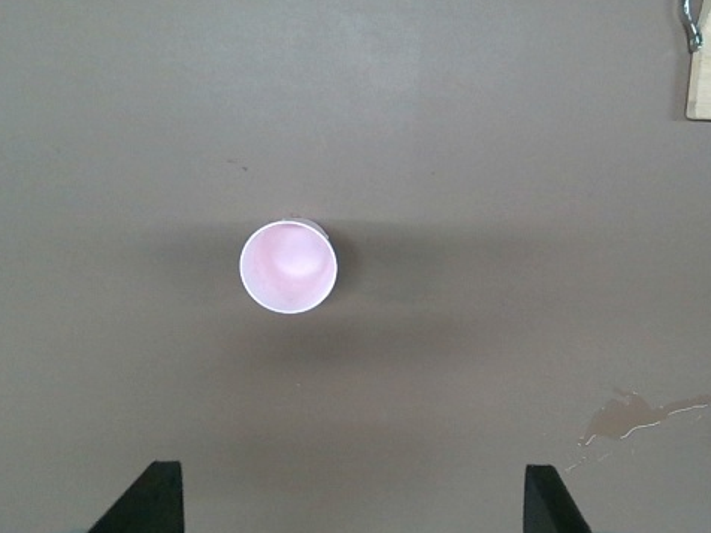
Input: How distant is the pink cup from the gripper fingertips?
Output: 15.5 inches.
